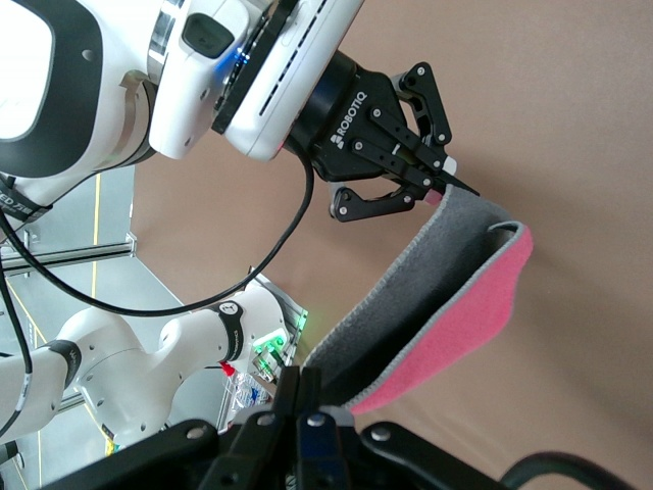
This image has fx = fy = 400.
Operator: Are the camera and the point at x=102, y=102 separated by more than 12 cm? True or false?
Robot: True
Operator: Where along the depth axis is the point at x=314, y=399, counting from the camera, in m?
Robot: 0.133
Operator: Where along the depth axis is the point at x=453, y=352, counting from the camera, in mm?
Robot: 199
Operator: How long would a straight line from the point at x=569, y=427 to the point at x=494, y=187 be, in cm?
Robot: 35.2
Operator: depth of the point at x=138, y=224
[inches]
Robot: 51.3
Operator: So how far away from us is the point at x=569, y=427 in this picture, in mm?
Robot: 546
